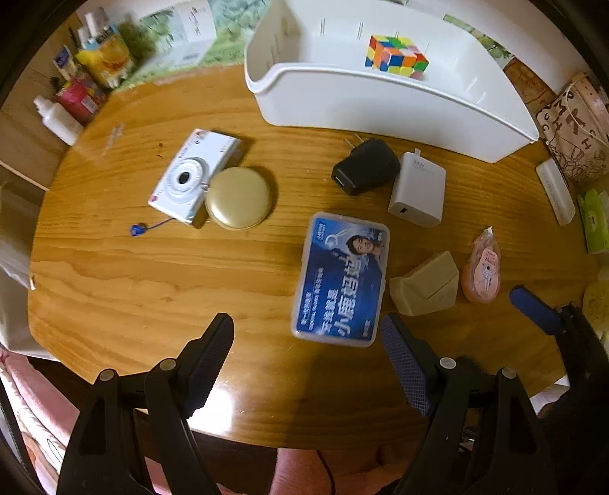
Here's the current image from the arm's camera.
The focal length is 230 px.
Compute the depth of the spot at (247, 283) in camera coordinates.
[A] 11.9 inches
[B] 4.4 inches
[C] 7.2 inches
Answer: [C] 7.2 inches
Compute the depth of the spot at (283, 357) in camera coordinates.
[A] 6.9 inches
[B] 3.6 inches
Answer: [A] 6.9 inches
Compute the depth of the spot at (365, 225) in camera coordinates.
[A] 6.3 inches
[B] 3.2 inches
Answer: [A] 6.3 inches
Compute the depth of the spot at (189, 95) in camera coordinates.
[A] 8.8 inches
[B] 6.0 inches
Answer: [A] 8.8 inches
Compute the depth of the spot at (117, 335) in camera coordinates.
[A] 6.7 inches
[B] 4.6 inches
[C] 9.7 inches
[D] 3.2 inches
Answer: [A] 6.7 inches
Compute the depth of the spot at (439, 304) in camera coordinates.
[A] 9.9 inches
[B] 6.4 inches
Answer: [B] 6.4 inches
